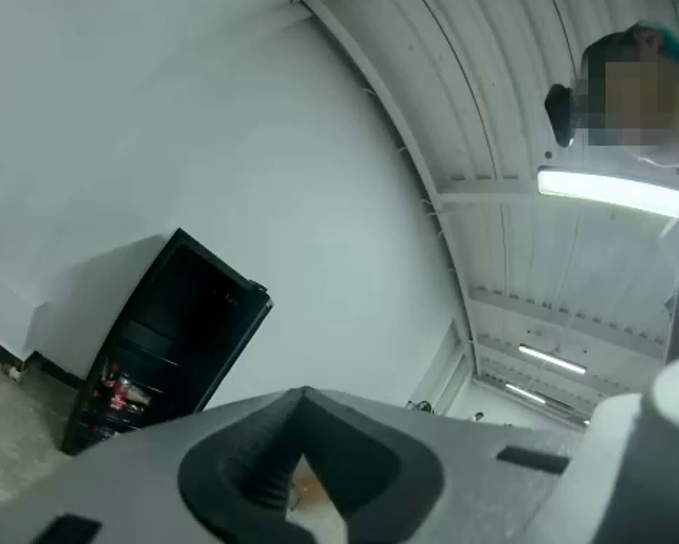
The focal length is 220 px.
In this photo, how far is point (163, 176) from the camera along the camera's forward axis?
774mm

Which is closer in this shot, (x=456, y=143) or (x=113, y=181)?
(x=113, y=181)

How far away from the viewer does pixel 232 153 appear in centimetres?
98.3

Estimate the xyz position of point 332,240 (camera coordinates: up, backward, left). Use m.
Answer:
(0.220, -1.498, 0.047)

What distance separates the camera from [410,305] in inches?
90.73

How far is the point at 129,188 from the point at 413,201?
7.116 ft

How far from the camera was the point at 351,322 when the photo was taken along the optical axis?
1.739 m

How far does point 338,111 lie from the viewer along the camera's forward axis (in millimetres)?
1384

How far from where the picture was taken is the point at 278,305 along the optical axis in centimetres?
128.2

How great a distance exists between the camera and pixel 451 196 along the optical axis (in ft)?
6.299

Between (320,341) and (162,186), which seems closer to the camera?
(162,186)

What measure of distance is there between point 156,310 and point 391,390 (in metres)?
2.533

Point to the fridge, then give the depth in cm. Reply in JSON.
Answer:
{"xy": [169, 338], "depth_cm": 79.4}

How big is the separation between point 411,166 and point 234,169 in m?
1.662

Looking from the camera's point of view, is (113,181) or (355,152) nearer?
(113,181)

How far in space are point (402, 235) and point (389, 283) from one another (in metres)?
0.461

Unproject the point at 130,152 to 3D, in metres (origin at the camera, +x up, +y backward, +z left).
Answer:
(0.571, -0.647, 0.906)

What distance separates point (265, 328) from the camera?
48.76 inches
